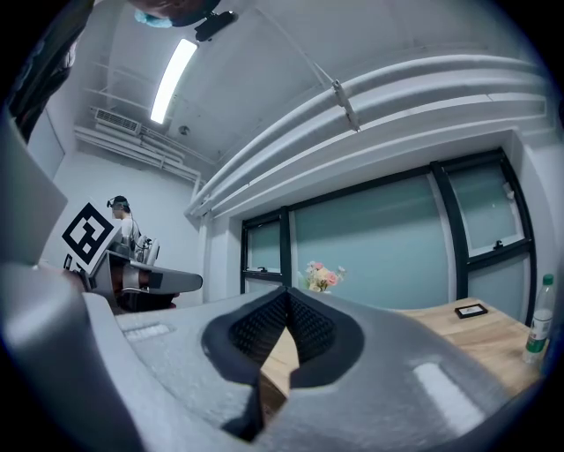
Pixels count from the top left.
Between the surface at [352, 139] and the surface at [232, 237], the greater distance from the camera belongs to the surface at [232, 237].
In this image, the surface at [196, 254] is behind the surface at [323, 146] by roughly 1.34 m.
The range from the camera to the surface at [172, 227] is 2.15 m.
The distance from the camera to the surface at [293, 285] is 1.49 m.
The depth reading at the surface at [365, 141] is 0.94 m.
